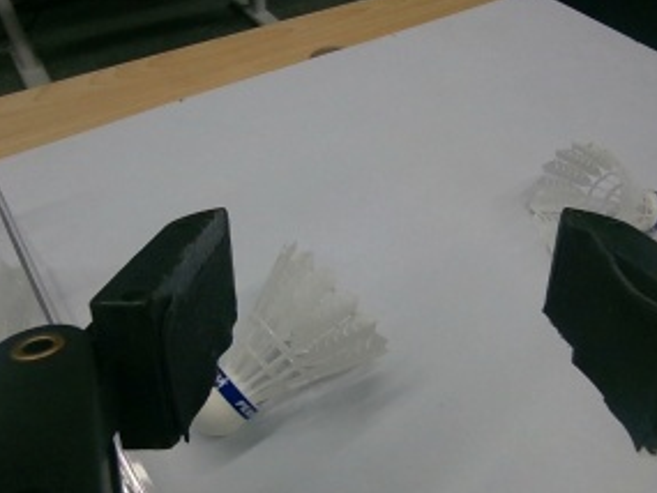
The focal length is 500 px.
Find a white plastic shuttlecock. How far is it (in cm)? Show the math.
Position in the image: (586, 183)
Edges: (528, 200), (642, 189)
Span in pixels = sqrt((642 - 528)^2 + (200 - 189)^2) = 115 px
True span: about 6.4 cm
Distance = focal length * true span / span in pixels = 500 * 6.4 / 115 = 27.8 cm
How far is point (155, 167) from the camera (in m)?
0.307
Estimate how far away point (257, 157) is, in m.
0.322
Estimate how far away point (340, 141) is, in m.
0.341
